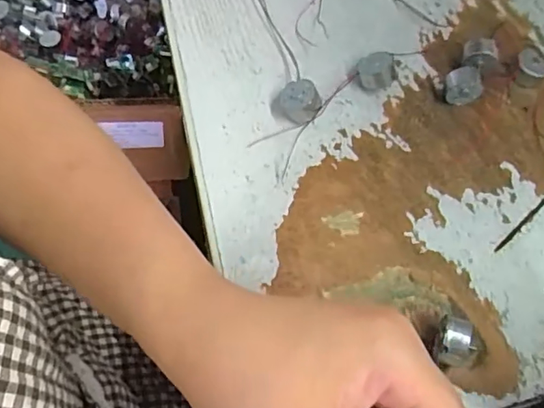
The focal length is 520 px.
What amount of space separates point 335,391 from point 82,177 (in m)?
0.15

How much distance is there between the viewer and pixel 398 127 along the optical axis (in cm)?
33.6

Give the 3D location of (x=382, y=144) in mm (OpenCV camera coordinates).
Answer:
(70, -37, 329)

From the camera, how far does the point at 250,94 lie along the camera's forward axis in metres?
0.33

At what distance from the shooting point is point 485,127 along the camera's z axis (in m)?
0.34

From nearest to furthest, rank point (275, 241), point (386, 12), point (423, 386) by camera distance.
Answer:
1. point (423, 386)
2. point (275, 241)
3. point (386, 12)

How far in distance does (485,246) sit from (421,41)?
154mm

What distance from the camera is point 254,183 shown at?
30.9 centimetres

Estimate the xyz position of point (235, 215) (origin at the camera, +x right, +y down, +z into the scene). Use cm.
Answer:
(-2.1, 0.7, 30.1)

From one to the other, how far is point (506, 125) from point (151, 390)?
0.34 metres

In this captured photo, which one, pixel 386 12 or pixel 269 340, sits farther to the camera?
pixel 386 12

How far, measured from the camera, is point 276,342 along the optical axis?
17.2 cm

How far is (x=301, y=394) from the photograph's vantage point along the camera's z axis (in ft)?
0.55

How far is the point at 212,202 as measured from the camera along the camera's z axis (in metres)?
0.30

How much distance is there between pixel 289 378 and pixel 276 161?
168mm

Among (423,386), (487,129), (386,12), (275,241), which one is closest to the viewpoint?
(423,386)

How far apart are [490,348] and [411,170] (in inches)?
4.32

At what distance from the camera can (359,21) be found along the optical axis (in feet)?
1.21

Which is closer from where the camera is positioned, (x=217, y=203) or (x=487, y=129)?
(x=217, y=203)

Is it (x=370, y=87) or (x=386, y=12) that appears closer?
(x=370, y=87)

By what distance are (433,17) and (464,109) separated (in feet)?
0.27

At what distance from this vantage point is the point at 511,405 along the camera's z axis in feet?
0.86

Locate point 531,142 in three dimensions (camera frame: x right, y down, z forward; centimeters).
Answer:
(16.6, -4.0, 33.3)
